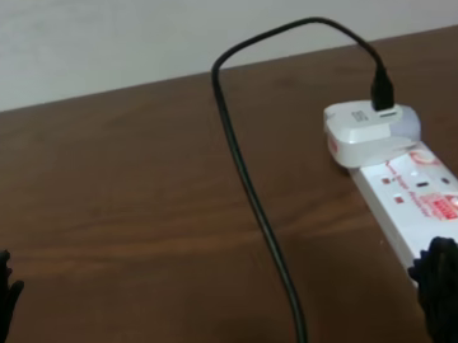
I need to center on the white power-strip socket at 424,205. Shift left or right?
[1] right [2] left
[1]
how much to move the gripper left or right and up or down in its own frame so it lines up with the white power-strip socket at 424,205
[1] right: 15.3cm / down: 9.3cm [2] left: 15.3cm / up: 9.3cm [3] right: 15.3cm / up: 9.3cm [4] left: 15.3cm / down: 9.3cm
[1]
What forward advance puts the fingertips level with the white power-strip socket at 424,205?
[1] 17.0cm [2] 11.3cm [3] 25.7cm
[1]
